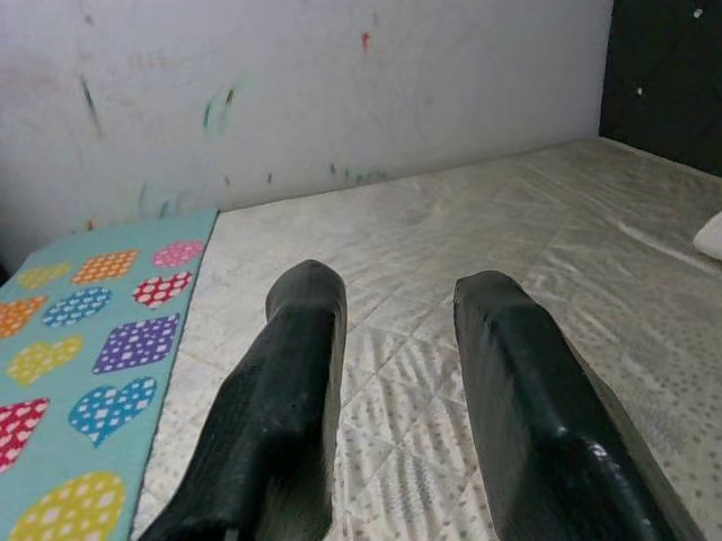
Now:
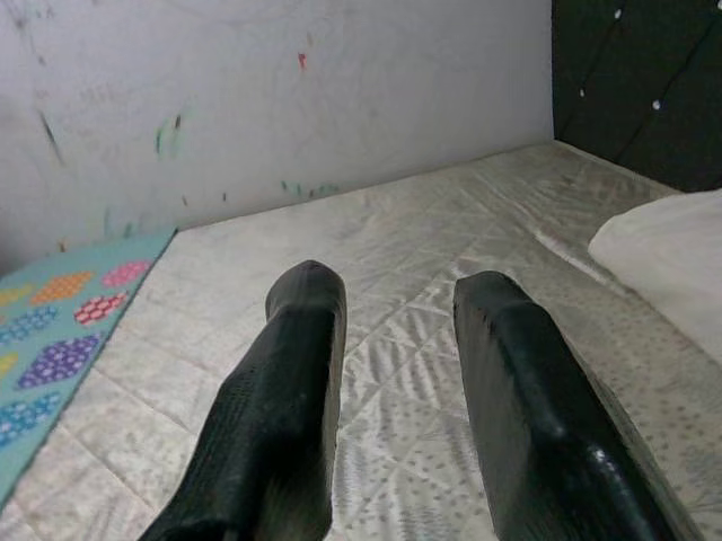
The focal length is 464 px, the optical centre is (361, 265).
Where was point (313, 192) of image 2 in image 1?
[360, 177]
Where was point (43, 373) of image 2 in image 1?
[122, 357]
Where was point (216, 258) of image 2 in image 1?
[276, 241]
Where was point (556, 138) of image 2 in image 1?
[602, 135]
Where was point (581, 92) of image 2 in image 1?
[639, 91]
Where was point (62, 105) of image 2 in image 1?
[107, 70]
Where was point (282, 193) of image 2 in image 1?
[330, 177]
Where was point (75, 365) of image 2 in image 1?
[158, 349]
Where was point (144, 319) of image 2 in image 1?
[220, 302]
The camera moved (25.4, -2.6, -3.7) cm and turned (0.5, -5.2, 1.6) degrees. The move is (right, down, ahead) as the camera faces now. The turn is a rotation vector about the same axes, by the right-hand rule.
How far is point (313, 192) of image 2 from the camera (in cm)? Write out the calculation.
Same point in image 1: (360, 177)
Lens distortion: small
With the camera's turn undone = (360, 177) rotated by (-0.5, 5.2, -1.6) degrees = (400, 180)
Shift in x = 400 - 313 = 87 px
Pixels from centre = 400 - 361 = 39 px
Depth = (focal length * move right - pixels from centre * move ahead) / shift = (464 * 25.4 - 39 * (-3.7)) / 87 = (11785.6 - (-144.3)) / 87 = 11929.9 / 87 = 137.1 cm
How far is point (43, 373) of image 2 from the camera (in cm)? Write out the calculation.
Same point in image 1: (122, 357)
Lens distortion: small
With the camera's turn undone = (122, 357) rotated by (-0.5, 5.2, -1.6) degrees = (175, 363)
Shift in x = 175 - 43 = 132 px
Pixels from centre = 175 - 361 = -186 px
Depth = (focal length * move right - pixels from centre * move ahead) / shift = (464 * 25.4 - (-186) * (-3.7)) / 132 = (11785.6 - 688.2) / 132 = 11097.4 / 132 = 84.1 cm
